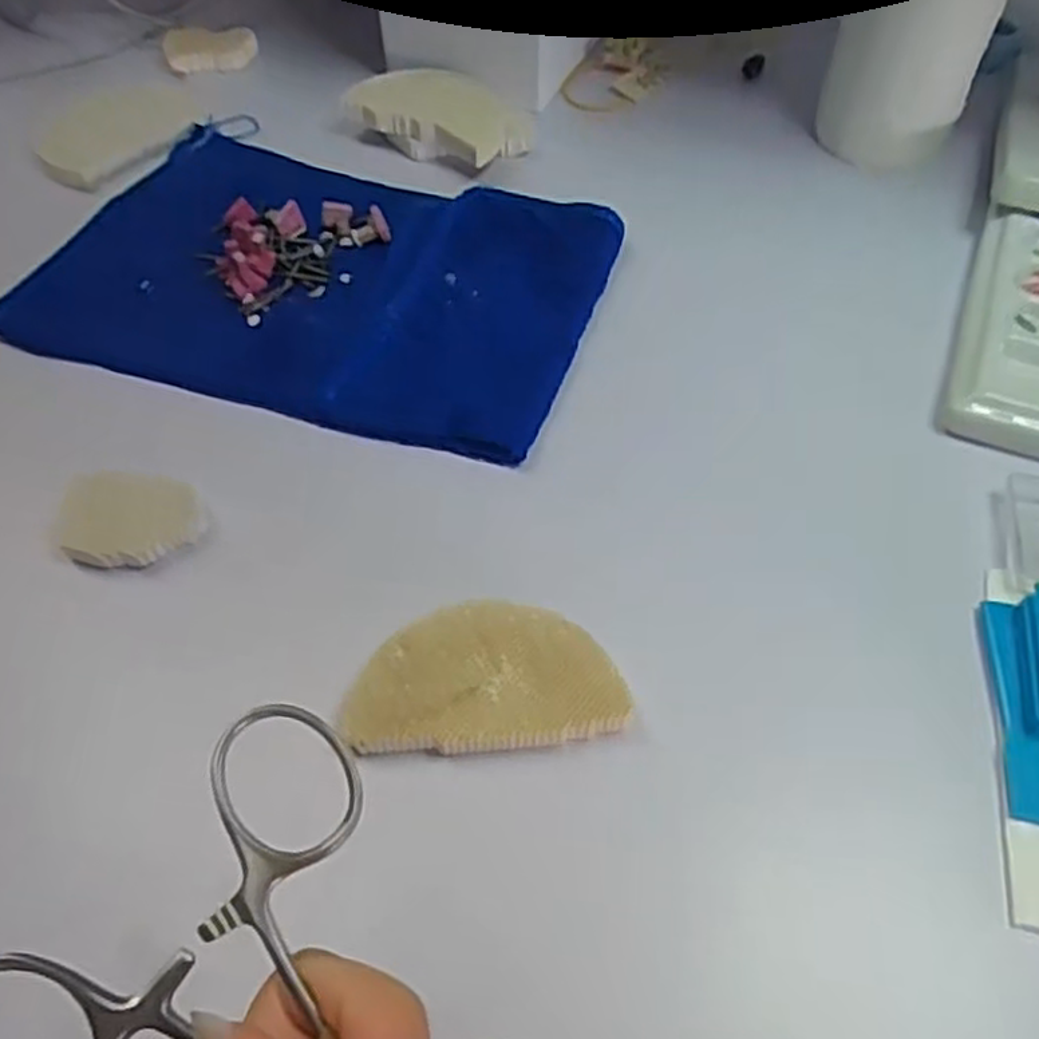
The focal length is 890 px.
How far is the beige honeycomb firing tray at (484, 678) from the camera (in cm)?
24.9
